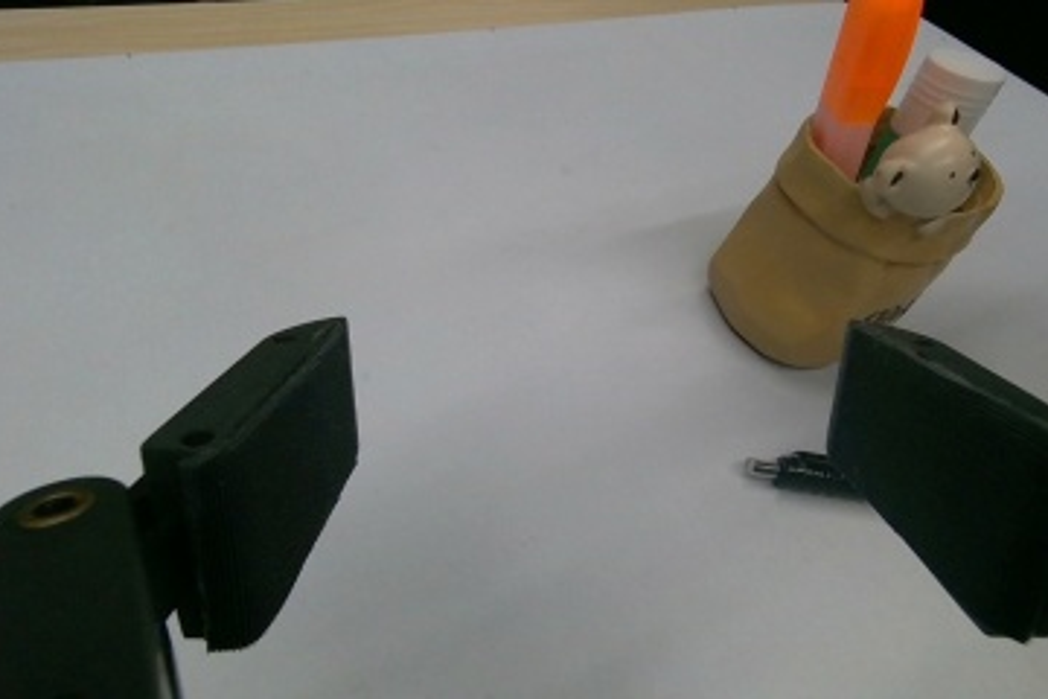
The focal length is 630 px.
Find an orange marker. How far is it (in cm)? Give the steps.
Position in the image: (877, 36)
Edge pixels: (830, 73), (891, 91)
Apparent size = √((891 − 830)² + (91 − 73)²) = 64 px
Physical size ≈ 1.9 cm
Depth = focal length × physical size / apparent size = 630 × 1.9 / 64 = 18.7 cm
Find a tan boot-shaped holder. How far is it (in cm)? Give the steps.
Position in the image: (816, 269)
Edge pixels: (769, 183), (922, 290)
Apparent size = √((922 − 769)² + (290 − 183)²) = 187 px
Physical size ≈ 6.7 cm
Depth = focal length × physical size / apparent size = 630 × 6.7 / 187 = 22.6 cm
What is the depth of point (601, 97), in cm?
36.4
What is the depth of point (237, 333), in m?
0.220
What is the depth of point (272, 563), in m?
0.074
